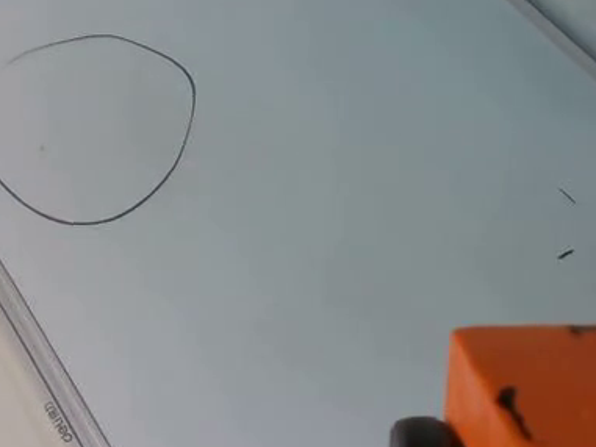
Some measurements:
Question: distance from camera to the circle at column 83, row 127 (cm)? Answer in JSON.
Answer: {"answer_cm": 53.1}

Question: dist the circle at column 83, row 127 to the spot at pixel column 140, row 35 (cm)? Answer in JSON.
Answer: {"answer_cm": 8.0}

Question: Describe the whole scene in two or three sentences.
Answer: A pale, smooth board with a light-coloured frame fills most of the view. A rough dark loop is drawn at the upper left, running off the left edge, and there are two short dark marks on the right. A blurry orange object with dark parts is close to the camera at the lower right.

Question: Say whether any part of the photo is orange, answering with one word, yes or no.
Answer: Yes

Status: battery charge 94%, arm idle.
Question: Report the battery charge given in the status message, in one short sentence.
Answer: The battery charge is 94%.

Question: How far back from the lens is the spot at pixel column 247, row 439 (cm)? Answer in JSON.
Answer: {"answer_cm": 43.3}

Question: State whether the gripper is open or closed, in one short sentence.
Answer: It isn't possible to tell from this view whether the gripper is open or closed.

